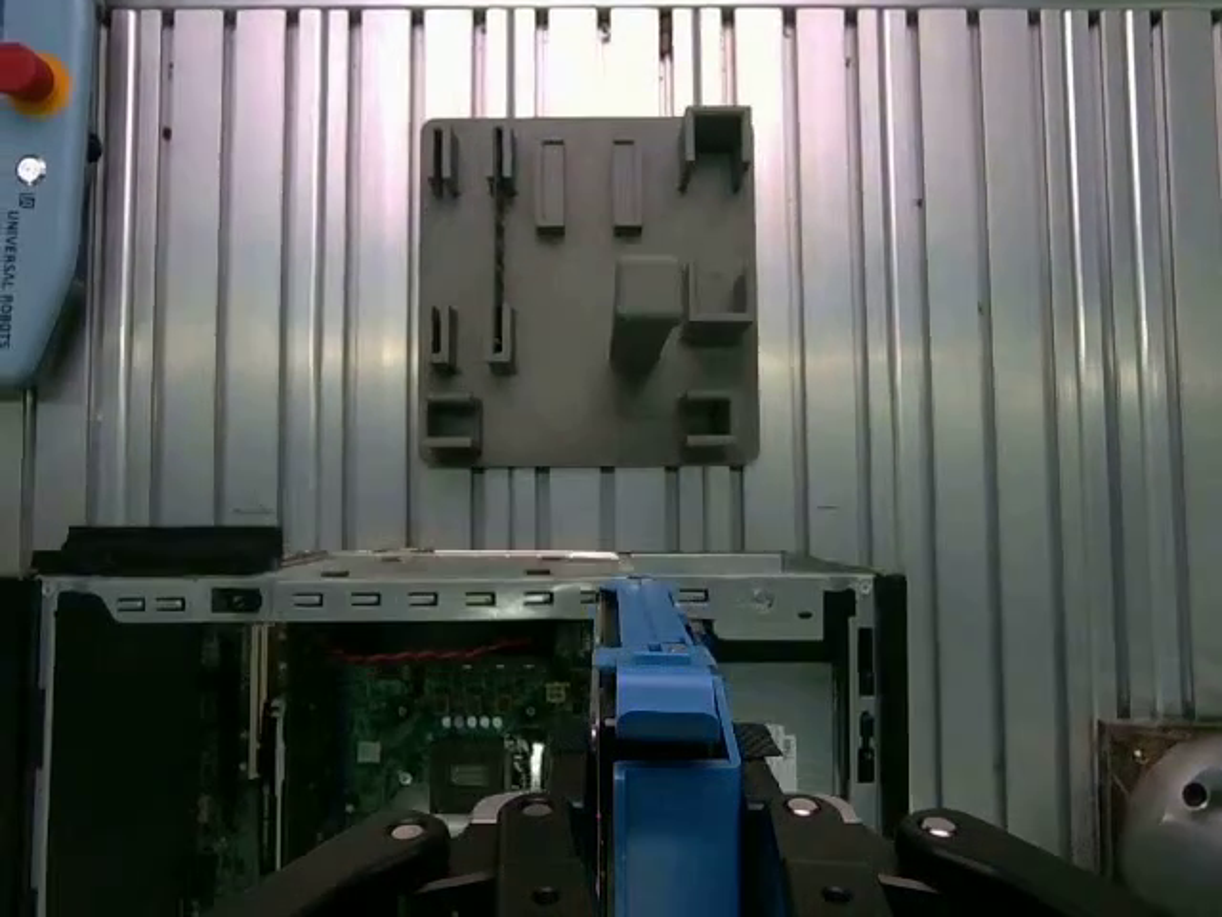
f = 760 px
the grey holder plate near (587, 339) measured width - 203 mm
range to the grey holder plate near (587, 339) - 465 mm
